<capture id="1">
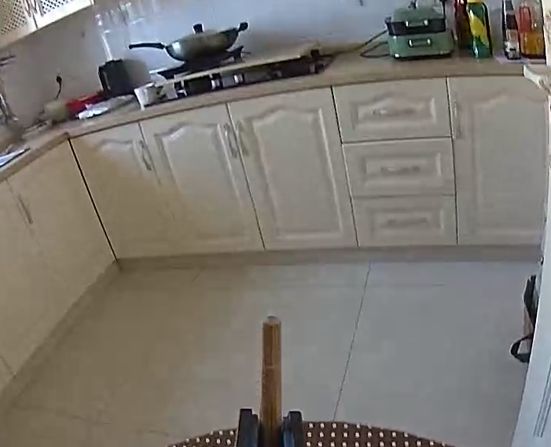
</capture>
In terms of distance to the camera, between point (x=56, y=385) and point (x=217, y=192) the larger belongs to point (x=217, y=192).
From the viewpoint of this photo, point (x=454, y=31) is 5 ft away.
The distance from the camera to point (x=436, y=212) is 6 ft.
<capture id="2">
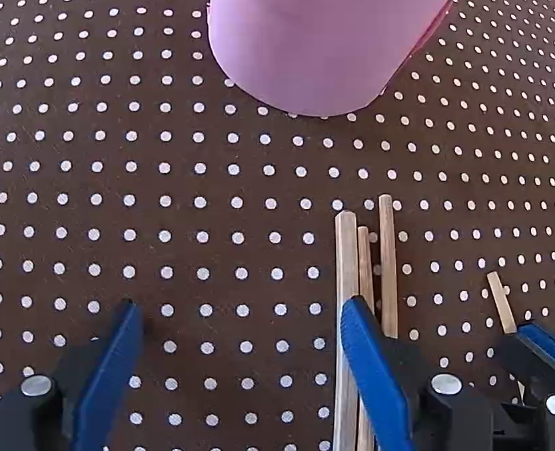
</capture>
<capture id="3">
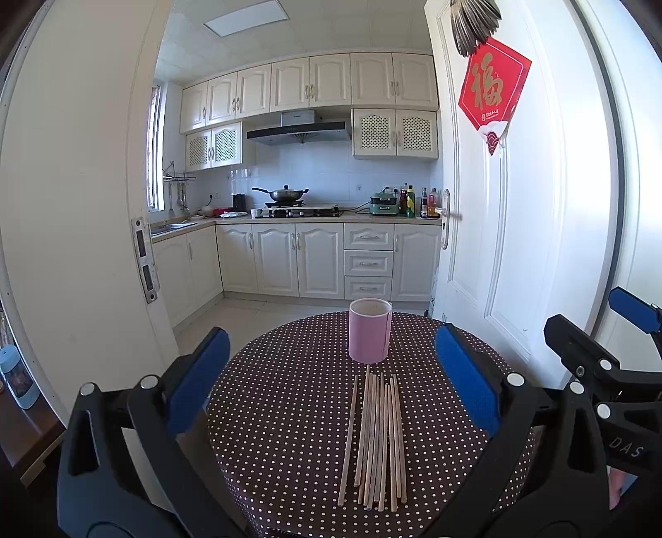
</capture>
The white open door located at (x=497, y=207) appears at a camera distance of 2 ft.
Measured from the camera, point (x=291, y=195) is 7 ft away.
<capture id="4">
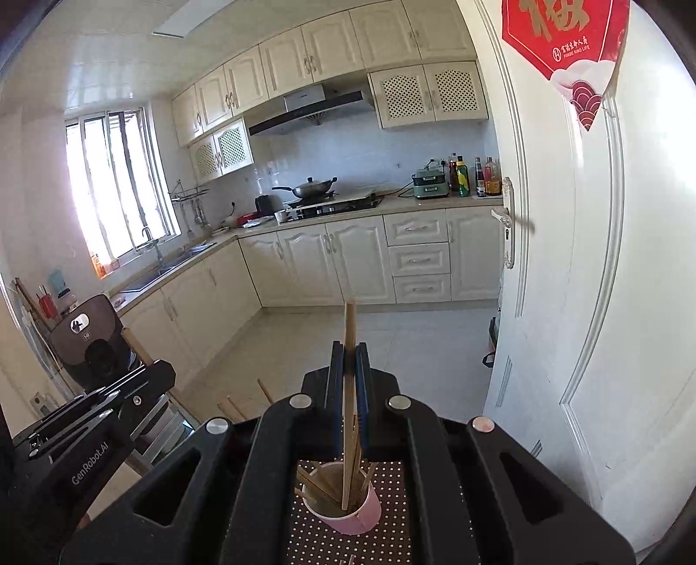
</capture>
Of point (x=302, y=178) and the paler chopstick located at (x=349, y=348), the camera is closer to the paler chopstick located at (x=349, y=348).
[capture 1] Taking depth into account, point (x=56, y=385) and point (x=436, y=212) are 5 ft apart.
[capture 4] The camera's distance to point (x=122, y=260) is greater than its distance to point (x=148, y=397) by 5 ft.
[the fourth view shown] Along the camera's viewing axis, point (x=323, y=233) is 6 ft out.
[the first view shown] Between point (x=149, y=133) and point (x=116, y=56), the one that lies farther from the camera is point (x=116, y=56).
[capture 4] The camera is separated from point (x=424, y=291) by 6 ft.
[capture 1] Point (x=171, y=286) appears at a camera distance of 7 ft.
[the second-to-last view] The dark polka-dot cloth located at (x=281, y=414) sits 1 ft from the camera.
